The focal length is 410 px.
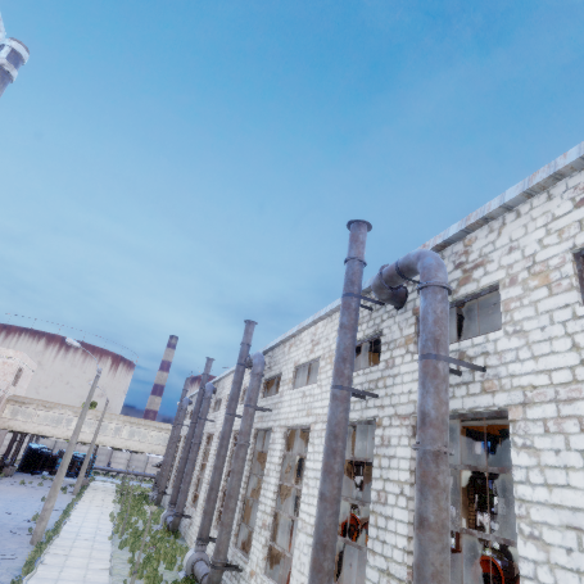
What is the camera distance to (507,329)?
313 inches

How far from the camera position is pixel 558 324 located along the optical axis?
22.7 feet

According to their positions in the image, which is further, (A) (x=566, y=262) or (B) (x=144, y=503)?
(B) (x=144, y=503)

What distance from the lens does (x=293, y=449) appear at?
18509mm

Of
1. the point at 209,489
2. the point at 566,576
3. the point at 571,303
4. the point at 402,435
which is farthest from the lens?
the point at 209,489

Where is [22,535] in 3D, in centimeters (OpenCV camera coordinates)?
(-1449, 1303, 2385)

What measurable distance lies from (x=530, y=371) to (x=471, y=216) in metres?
3.89

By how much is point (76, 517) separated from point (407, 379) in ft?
101

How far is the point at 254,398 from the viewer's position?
20.2 meters

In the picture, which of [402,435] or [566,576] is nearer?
[566,576]

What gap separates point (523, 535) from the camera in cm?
668

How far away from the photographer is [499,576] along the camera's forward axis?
24248 millimetres

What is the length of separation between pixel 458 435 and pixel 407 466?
26117 mm

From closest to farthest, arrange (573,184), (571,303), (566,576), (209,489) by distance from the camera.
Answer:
(566,576) → (571,303) → (573,184) → (209,489)

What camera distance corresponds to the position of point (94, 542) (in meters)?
25.1

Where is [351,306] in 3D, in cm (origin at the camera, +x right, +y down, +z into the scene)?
(181, 38, 1242)

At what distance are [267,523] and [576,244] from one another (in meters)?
15.1

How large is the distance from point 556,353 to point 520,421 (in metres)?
1.34

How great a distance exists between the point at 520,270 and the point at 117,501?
1821 inches

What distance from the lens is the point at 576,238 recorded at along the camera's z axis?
275 inches

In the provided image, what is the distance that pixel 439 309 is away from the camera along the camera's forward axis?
8.39m

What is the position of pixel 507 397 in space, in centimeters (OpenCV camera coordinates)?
(397, 190, 758)
